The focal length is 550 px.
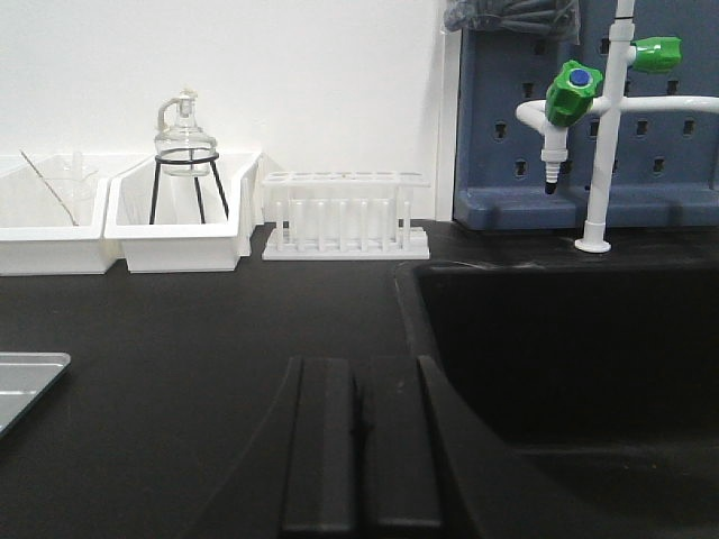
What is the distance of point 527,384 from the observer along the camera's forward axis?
0.752 m

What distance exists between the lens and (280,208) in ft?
2.417

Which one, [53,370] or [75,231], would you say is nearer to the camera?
[53,370]

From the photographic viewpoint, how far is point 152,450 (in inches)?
15.61

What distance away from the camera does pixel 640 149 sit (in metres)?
0.837

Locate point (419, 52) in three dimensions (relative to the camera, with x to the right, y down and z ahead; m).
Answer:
(0.085, -0.287, 0.803)

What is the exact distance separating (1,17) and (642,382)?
3.296ft

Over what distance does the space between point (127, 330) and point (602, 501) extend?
56.0 cm

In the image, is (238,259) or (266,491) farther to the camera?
(238,259)

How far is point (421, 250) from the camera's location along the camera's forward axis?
733 millimetres

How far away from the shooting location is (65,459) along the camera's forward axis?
389mm

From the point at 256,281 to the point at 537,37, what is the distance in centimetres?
50.2

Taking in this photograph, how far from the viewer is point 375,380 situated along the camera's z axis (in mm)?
107

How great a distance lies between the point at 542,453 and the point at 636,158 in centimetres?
45.2

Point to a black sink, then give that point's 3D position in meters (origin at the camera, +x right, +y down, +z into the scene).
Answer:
(573, 359), at (0.284, 0.144, 0.748)

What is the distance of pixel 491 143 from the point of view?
825 mm

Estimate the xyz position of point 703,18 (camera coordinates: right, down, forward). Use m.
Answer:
(0.469, -0.320, 0.768)

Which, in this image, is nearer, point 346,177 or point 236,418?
point 236,418
